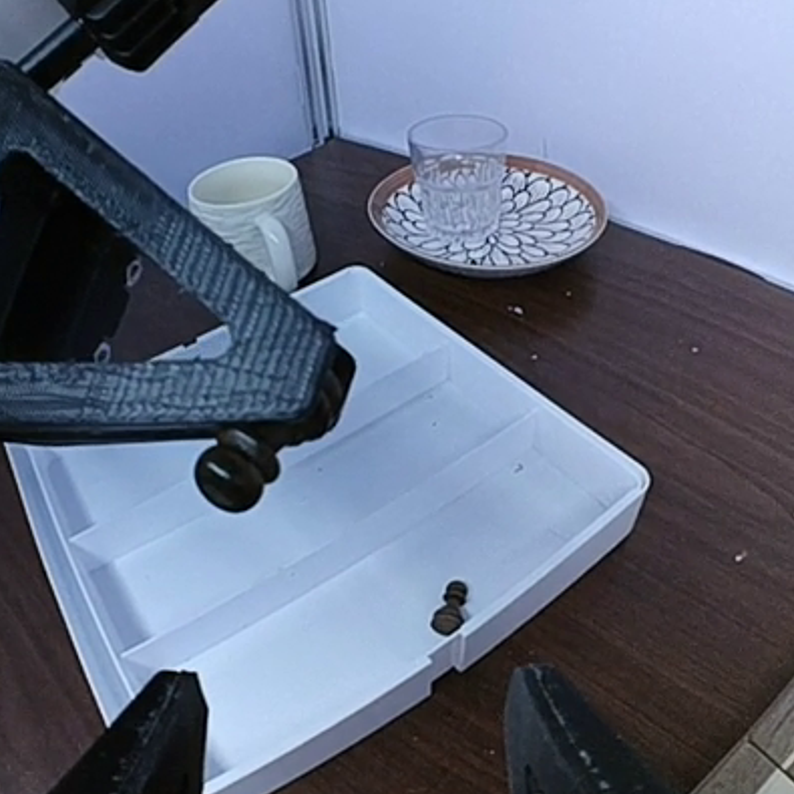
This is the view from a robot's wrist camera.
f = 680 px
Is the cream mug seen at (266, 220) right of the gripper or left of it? left
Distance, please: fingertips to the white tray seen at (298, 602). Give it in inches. 10
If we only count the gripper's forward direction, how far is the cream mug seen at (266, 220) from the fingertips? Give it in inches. 17
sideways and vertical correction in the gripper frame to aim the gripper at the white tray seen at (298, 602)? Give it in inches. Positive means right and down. (-1, 7)
